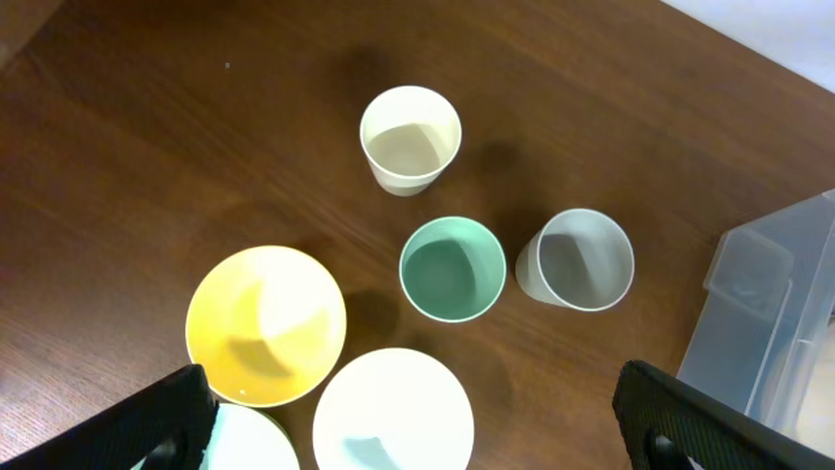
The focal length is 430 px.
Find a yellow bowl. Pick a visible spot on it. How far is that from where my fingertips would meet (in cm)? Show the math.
Where the fingertips would meet: at (414, 386), depth ≈ 9.5 cm
Yellow bowl: at (265, 320), depth ≈ 36.6 cm
Forward = object depth − fingertip depth = 36.6 − 9.5 = 27.1 cm
Right of the fingertips ≈ -13.1 cm
Down from the fingertips ≈ 3.9 cm
Distance = √(forward² + right² + down²) = √(27.1² + (-13.1)² + 3.9²) = 30.4 cm
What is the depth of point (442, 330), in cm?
38.0
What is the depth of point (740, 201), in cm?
43.2
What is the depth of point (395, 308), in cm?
38.0
